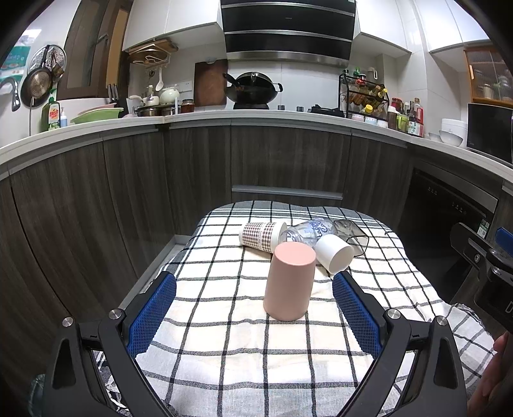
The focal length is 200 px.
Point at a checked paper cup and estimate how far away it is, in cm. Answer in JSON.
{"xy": [261, 236], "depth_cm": 40.0}
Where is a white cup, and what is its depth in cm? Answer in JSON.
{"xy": [334, 257], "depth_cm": 33.7}
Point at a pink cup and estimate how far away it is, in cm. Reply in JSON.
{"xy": [290, 281], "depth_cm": 23.7}
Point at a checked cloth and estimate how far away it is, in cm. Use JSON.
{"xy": [224, 353], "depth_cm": 21.0}
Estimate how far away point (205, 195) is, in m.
1.045
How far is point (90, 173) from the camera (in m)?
0.475
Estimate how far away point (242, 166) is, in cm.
95.1
